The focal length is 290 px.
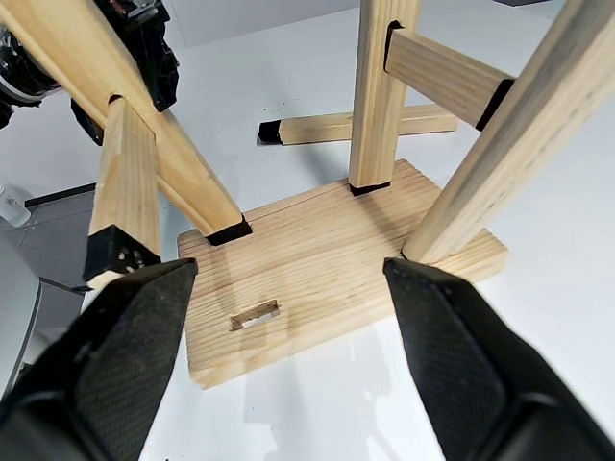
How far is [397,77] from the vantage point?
18.3 cm

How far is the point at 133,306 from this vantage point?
0.066 m

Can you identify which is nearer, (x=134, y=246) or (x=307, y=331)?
(x=134, y=246)

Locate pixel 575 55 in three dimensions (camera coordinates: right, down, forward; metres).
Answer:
(0.094, -0.066, 0.098)

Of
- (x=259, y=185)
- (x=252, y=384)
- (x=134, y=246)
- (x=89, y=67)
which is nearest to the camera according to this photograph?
(x=134, y=246)

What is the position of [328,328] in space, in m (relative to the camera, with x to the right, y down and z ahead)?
(0.018, 0.055, 0.197)

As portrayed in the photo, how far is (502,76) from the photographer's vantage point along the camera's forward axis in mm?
130

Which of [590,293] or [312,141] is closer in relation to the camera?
[590,293]

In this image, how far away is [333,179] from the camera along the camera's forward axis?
0.326m

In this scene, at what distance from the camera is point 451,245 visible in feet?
0.619

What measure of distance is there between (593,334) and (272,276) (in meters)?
0.220

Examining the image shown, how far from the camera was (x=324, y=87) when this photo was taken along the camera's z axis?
474 mm

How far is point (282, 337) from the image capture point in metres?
0.194

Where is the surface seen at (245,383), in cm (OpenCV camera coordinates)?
(-3.8, 9.4, 20.2)

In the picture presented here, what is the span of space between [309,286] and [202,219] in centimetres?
10.1

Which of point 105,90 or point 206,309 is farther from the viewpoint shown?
point 206,309

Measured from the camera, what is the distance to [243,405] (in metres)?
0.194

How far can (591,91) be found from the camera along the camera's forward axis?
0.108 m

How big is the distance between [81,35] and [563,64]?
0.208 m

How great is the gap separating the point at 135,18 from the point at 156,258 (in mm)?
159

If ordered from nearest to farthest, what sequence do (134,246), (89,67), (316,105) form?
1. (134,246)
2. (89,67)
3. (316,105)

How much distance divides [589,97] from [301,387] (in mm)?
206

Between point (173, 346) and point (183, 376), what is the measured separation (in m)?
0.148
